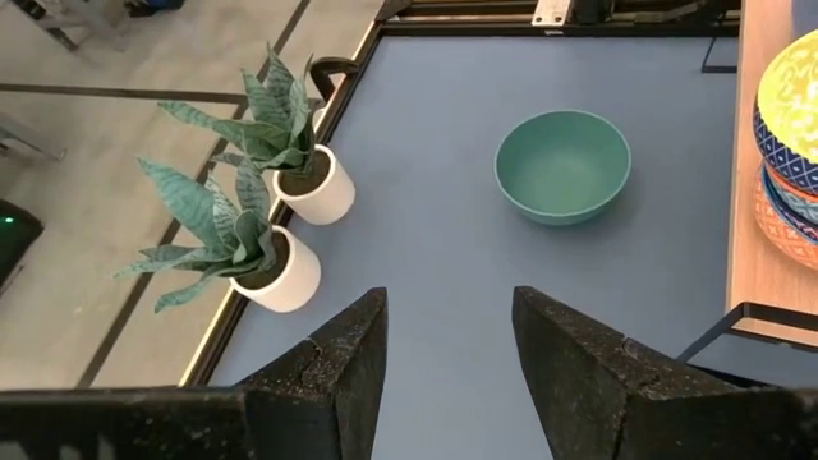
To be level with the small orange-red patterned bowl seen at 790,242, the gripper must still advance 151 mm.
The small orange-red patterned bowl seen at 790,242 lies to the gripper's right.
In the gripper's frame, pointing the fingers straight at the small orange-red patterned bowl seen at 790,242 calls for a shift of 233 mm to the right and 40 mm down.
